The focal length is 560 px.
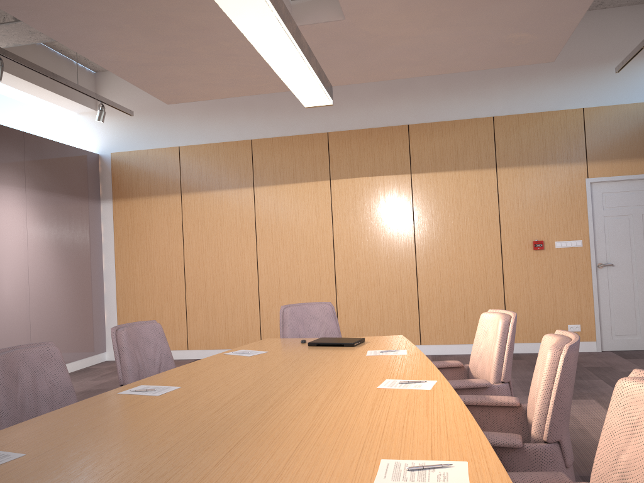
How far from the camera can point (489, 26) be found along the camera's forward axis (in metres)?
4.44

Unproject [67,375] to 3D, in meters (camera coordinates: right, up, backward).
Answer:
(-1.35, -0.71, -2.96)

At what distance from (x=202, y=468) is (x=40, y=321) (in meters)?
6.14

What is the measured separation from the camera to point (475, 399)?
2621 mm

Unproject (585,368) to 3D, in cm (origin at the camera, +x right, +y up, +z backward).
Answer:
(283, -136, -598)

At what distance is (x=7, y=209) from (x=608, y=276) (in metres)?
7.23

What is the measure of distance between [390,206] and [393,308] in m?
1.35

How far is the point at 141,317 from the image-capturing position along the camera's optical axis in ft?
26.4

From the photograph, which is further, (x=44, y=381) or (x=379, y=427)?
(x=44, y=381)

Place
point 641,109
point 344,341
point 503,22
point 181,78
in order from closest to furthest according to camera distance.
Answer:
1. point 344,341
2. point 503,22
3. point 181,78
4. point 641,109

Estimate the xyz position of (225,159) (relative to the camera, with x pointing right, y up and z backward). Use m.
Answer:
(-1.36, 1.16, -7.86)

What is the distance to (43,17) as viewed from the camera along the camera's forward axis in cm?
389

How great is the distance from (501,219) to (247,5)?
18.0 feet

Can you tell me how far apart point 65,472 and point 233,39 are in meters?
3.65

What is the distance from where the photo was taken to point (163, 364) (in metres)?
3.81

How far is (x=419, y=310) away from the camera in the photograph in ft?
24.0

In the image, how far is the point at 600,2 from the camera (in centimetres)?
679

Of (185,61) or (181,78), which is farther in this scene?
(181,78)

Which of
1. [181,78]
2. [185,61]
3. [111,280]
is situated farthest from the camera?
[111,280]

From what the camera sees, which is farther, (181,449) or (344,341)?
(344,341)

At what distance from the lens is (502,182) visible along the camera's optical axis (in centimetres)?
715

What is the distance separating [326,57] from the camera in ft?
16.2

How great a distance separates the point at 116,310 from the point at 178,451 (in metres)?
6.93
